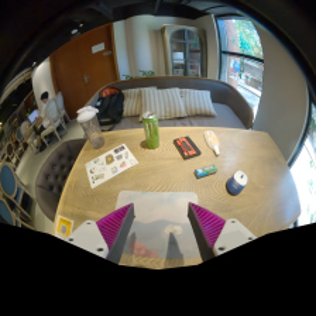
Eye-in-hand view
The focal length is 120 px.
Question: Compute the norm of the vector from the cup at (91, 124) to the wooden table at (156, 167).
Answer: about 34.1 cm

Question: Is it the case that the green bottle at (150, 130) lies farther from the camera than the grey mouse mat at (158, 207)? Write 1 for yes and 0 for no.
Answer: 1

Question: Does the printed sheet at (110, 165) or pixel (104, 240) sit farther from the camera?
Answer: the printed sheet at (110, 165)

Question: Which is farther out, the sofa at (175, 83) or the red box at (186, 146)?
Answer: the sofa

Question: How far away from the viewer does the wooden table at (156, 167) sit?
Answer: about 46.8 cm

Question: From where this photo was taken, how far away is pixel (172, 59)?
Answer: about 183.2 cm

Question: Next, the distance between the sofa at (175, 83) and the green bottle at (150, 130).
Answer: about 113.9 cm

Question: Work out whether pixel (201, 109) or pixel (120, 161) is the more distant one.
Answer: pixel (201, 109)

